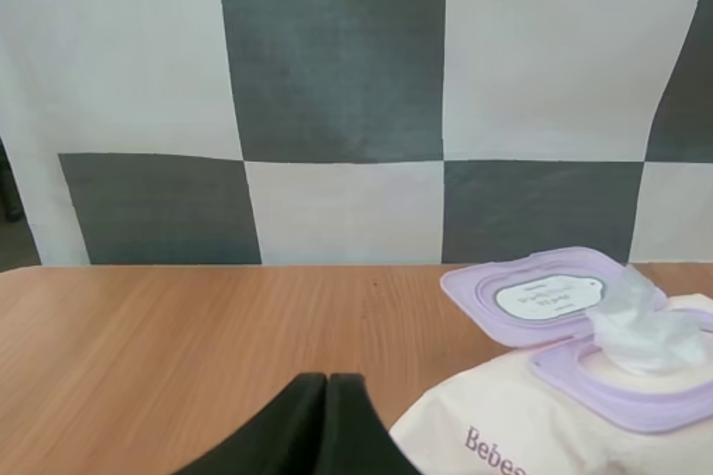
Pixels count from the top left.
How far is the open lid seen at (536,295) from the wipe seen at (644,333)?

6.8 centimeters

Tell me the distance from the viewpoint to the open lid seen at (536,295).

28.2 centimeters

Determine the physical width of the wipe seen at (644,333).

4.2 centimeters

